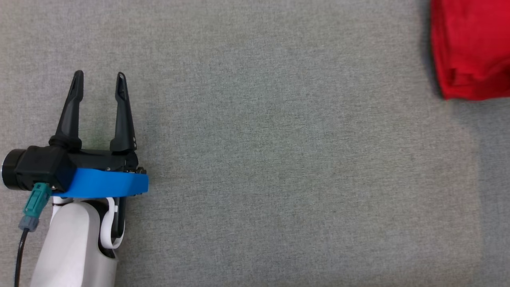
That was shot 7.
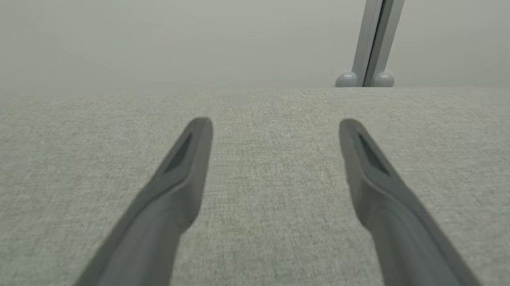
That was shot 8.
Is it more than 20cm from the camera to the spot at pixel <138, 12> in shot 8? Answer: Yes
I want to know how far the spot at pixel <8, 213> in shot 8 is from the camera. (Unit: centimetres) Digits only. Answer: 16.4
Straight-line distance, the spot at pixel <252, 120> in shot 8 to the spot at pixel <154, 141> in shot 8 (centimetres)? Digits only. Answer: 6.6
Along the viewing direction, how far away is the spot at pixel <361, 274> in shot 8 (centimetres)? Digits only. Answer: 13.5
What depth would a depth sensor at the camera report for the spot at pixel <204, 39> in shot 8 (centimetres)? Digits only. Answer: 52.7
